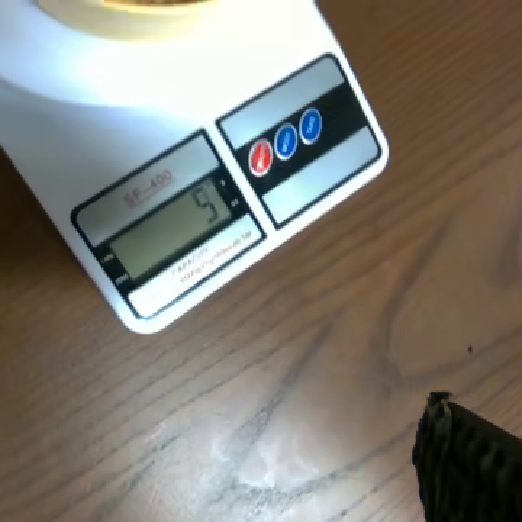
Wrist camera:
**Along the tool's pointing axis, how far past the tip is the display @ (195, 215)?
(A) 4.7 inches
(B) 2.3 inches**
A

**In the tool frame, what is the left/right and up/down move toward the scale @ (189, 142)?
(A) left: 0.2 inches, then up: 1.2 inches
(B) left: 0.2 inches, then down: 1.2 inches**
A

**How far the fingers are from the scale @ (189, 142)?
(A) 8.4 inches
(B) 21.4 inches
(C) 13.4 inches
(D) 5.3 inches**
D

